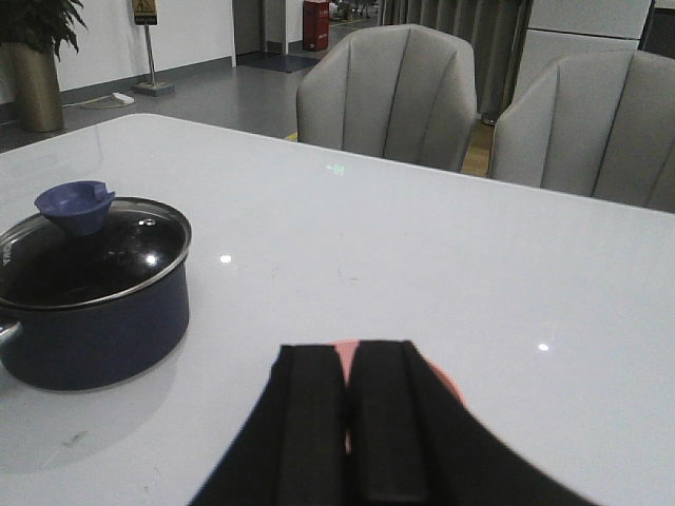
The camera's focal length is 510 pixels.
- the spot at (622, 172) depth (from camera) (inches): 43
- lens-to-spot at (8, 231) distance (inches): 17
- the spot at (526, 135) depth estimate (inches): 44
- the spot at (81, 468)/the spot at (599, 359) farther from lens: spot at (599, 359)
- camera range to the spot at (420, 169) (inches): 34
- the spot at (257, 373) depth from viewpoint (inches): 17
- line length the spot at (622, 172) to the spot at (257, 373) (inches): 38
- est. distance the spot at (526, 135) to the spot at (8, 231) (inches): 38
